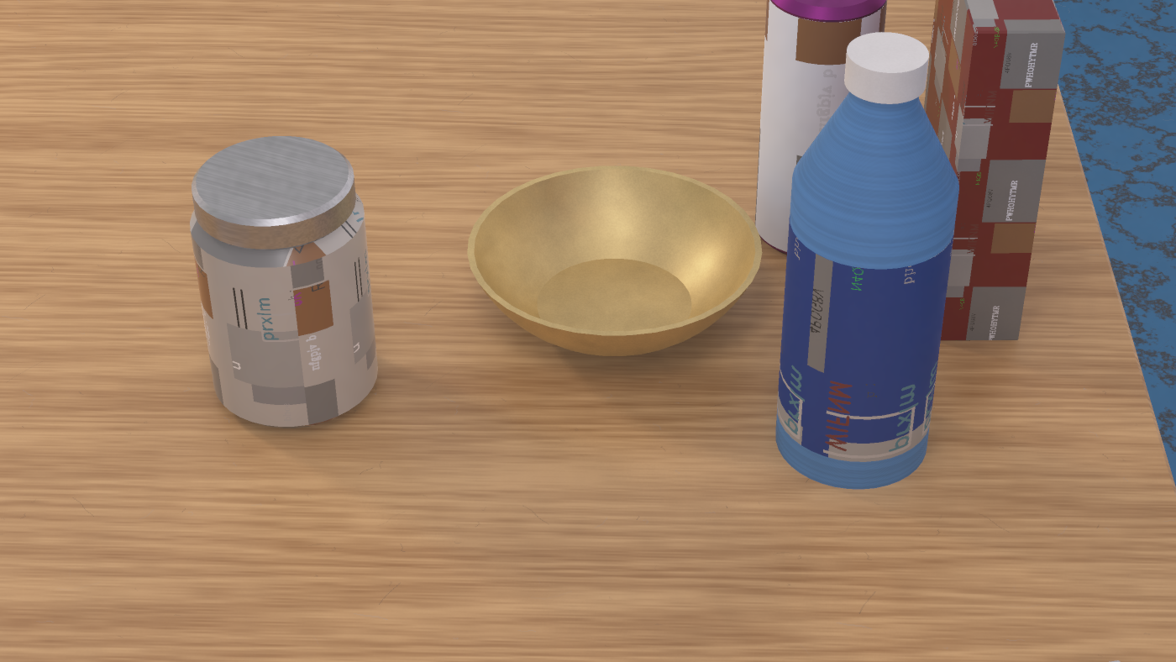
Guess the length of the jar. Answer in centimeters. A rough figure will do.
Answer: I'd say 12 cm.
gripper aperture needed for the jar, in centimeters? A rough figure will do.
Answer: Around 7 cm, I'd say.
How wide does the bottle measure, in centimeters? A rough figure will do.
Answer: Close to 6 cm.
which one is more distant the bowl or the jar
Answer: It would be the bowl.
